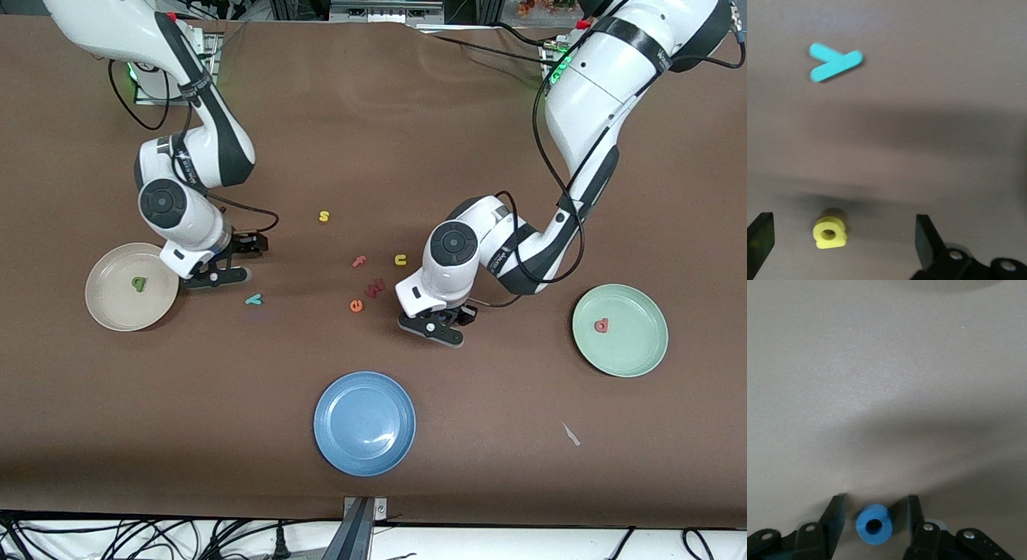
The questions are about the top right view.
Work out how far left or right the yellow round-bowled letter located at <830, 232> is from the claw.
Left: 1.5cm
how far till the fingertips are even with the yellow round-bowled letter located at <830, 232>
Roughly 3.0cm
